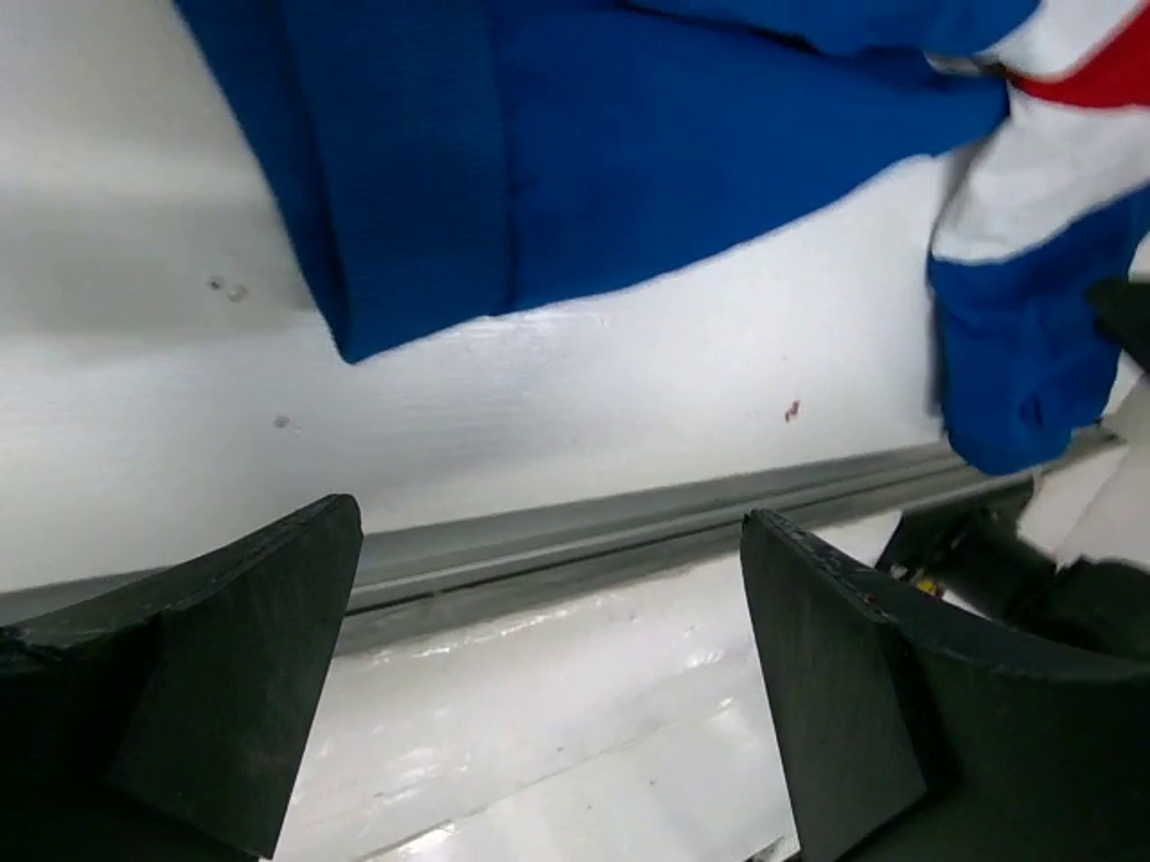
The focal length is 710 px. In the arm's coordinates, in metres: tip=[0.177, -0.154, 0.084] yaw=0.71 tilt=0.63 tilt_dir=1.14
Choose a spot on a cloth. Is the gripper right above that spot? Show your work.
Cloth: pixel (473, 157)
Spot straight below the gripper: (406, 360)
Error right in the picture ≈ 0.014 m
Error up in the picture ≈ 0.059 m
Picture right, in the arm's axes = (cos(yaw), sin(yaw)) = (cos(0.71), sin(0.71)) = (0.758, 0.652)
Picture up, in the arm's axes = (-sin(yaw), cos(yaw)) = (-0.652, 0.758)
Move = error right · picture right + error up · picture up = 0.014 · (0.758, 0.652) + 0.059 · (-0.652, 0.758) = (-0.028, 0.054) m
Target = tip + move = (0.177, -0.154) + (-0.028, 0.054) = (0.149, -0.100) m
Length of the move = √((-0.028)² + 0.054²) = 0.061 m
Lined up (within 0.02 m)? 0.061 ≥ 0.02, so no
